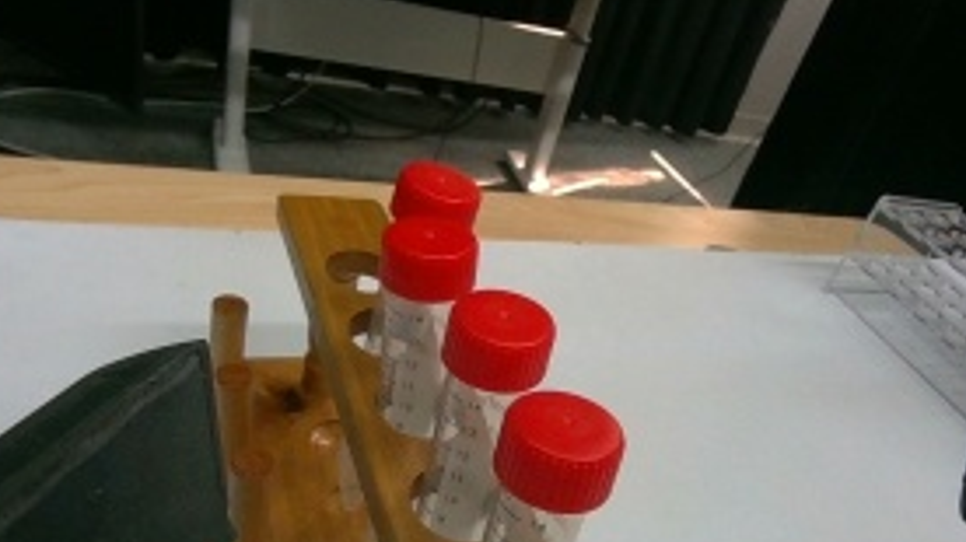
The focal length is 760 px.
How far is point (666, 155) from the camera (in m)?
2.46
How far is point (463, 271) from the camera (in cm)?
16.3
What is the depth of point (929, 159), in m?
1.41
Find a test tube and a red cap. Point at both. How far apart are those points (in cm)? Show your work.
Test tube: at (502, 333), depth ≈ 14.2 cm
Red cap: at (561, 442), depth ≈ 12.3 cm
Difference across the image ≈ 2.0 cm
Depth difference = 14.2 − 12.3 = 1.9 cm
Straight-line distance = √(difference across the image² + depth difference²) = √(2.0² + 1.9²) = 2.8 cm
